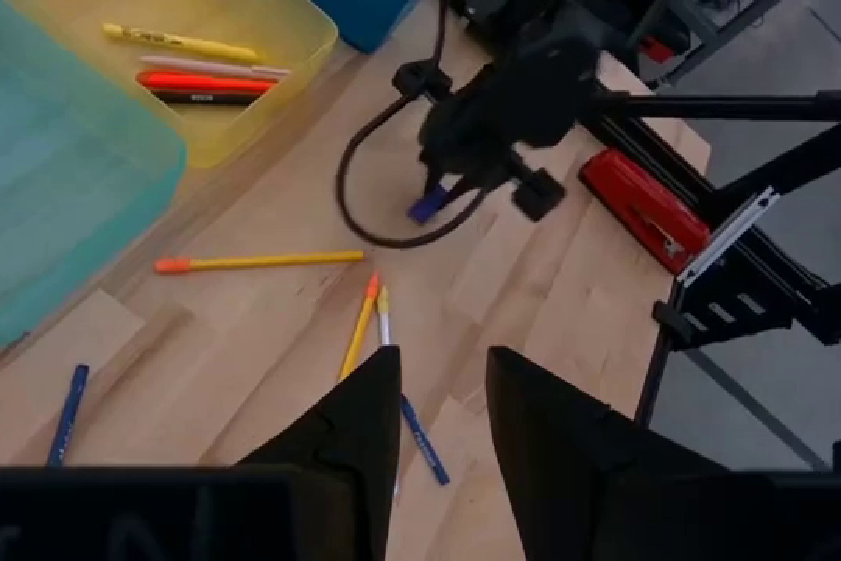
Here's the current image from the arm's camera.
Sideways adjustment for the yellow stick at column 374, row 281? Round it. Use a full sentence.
The left/right gap between the gripper fingers and the yellow stick at column 374, row 281 measures 4 cm to the left.
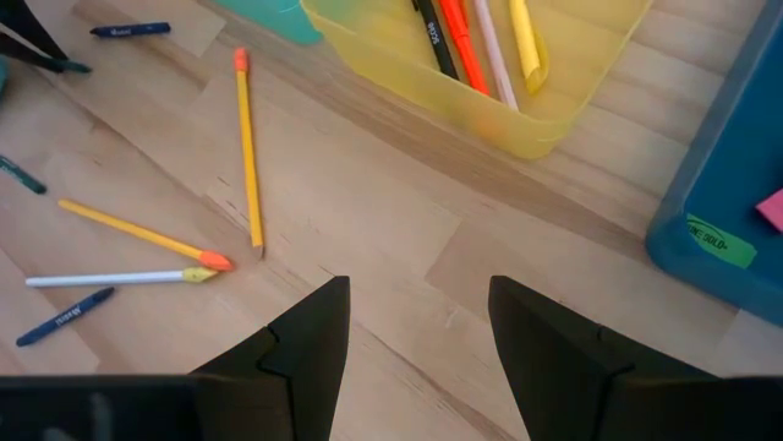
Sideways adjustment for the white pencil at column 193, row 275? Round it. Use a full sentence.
The left/right gap between the gripper fingers and the white pencil at column 193, row 275 measures 15 cm to the left.
